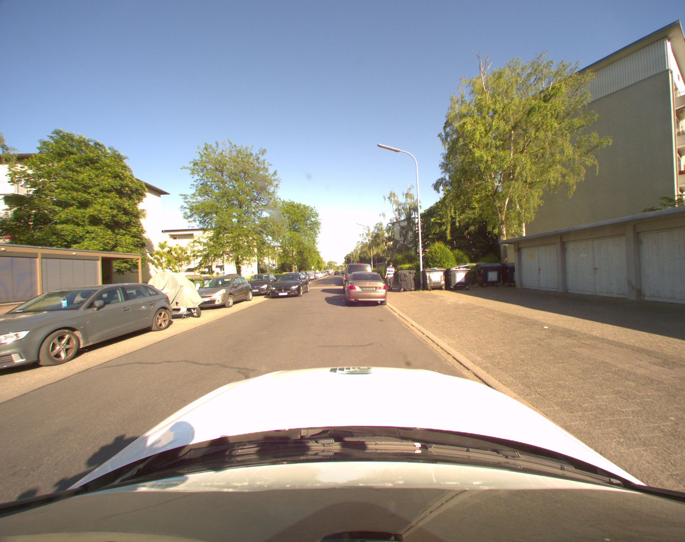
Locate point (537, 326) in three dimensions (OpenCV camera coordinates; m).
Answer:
(4.38, 1.30, 5.90)

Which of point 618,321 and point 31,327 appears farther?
point 618,321

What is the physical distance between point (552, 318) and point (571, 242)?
6999mm

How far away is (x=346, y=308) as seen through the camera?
33.3 feet

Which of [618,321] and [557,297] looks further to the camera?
[557,297]

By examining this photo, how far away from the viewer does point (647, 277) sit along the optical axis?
8.46 m

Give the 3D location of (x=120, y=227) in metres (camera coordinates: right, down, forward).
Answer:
(-20.08, -3.64, 22.73)

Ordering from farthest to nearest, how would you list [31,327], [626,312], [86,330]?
[626,312]
[86,330]
[31,327]

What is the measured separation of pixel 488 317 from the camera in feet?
23.7

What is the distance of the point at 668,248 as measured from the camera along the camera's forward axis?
788cm

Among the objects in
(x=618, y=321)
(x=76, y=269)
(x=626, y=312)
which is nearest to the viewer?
(x=618, y=321)

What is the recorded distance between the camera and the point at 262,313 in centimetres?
958

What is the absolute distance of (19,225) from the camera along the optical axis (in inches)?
779

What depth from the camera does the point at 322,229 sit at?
7393cm

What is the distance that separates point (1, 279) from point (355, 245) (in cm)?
6475

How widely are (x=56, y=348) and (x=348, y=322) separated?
6.03 m

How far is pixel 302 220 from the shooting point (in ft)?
230

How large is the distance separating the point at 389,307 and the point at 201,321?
22.4 feet

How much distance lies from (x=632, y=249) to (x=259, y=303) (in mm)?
15043

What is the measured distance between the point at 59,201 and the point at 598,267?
40.3 metres

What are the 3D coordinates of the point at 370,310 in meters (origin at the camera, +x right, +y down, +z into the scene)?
(0.88, 1.51, 9.66)

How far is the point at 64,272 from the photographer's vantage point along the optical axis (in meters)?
14.0

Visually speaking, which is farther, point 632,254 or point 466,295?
point 466,295
